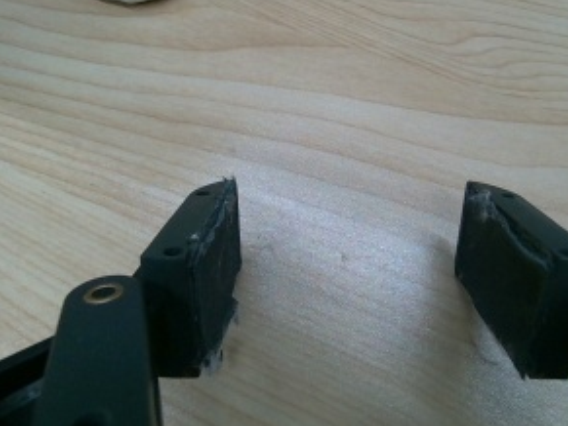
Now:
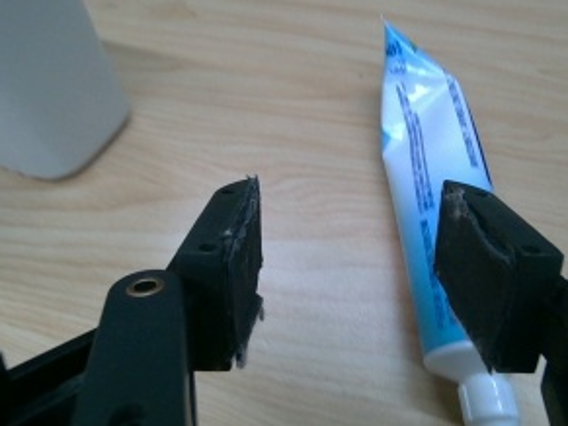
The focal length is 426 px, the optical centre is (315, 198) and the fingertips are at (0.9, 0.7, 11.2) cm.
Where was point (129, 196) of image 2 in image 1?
[240, 36]
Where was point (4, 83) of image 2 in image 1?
out of view
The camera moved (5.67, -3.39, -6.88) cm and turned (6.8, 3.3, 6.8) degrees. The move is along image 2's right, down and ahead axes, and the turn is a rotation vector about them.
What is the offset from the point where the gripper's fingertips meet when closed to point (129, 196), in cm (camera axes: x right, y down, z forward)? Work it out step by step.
Same point in image 1: (240, 36)
Lens distortion: small
Without the rotation = (240, 36) rotated by (-6.8, -3.3, -6.8) degrees = (202, 101)
Parallax in y = 101 - 196 = -95 px
Pixels from centre = 101 - 198 = -97 px
Depth = (focal length * move down - pixels from centre * move ahead) / parallax = (426 * (-3.39) - (-97) * (-6.88)) / (-95) = (-1444.14 - 667.36) / (-95) = -2111.5 / (-95) = 22.2 cm
Right of the camera = (x - centre x) * depth / focal length = (129 - 315) * 22.2 / 426 = -9.7 cm
Down from the camera = (y - centre y) * depth / focal length = (196 - 198) * 22.2 / 426 = -0.1 cm
From the fingertips = (right, down, depth) - fingertips = (-9.7, -0.1, 22.2) - (0.9, 0.7, 11.2) = (-10.6, -0.8, 11.0) cm
Between the fingers? no
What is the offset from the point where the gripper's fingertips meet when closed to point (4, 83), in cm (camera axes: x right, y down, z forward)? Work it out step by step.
Same point in image 1: out of view, so can't triangulate
Depth ~ 17.6 cm
Right of the camera ~ -13.0 cm
Down from the camera ~ -4.8 cm
From the fingertips = (right, down, depth) - fingertips = (-13.0, -4.8, 17.6) - (0.9, 0.7, 11.2) = (-13.9, -5.5, 6.4) cm
Between the fingers? no
